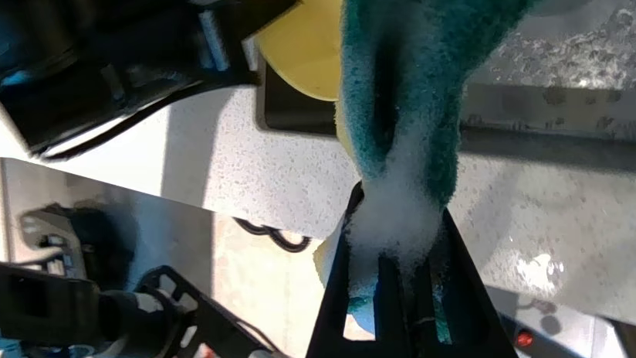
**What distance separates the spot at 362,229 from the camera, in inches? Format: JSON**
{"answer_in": 4.2}

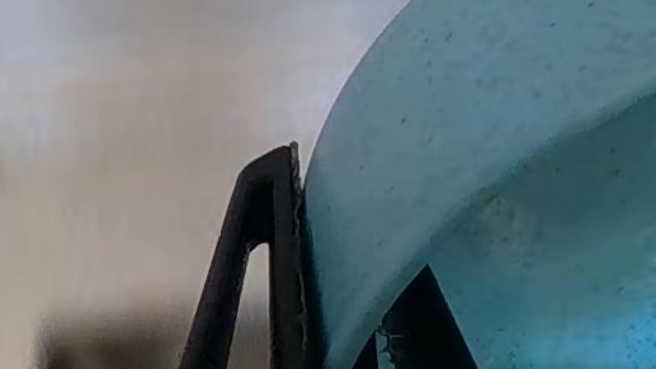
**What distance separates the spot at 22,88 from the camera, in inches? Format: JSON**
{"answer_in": 14.7}

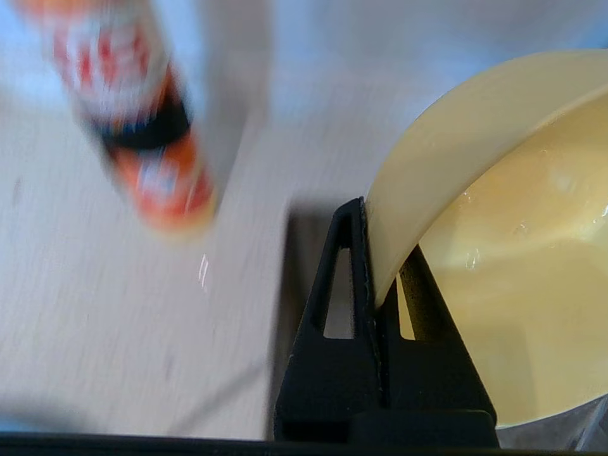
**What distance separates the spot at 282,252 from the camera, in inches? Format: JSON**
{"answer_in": 12.3}

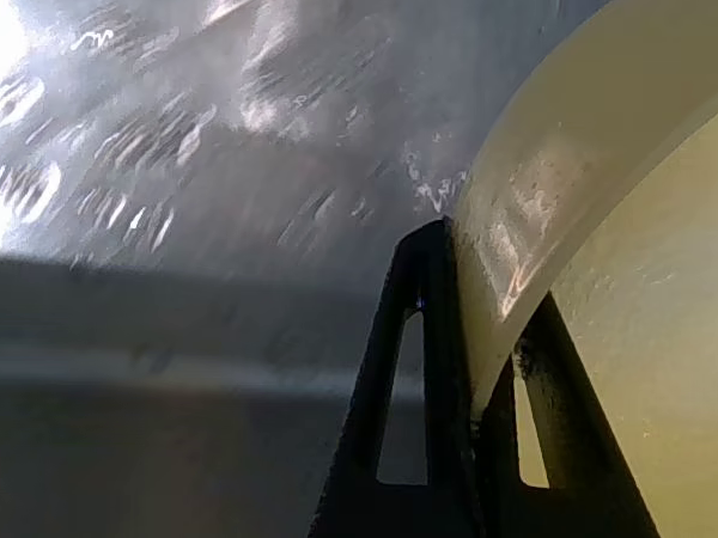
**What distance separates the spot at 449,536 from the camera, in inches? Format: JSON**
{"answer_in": 3.0}

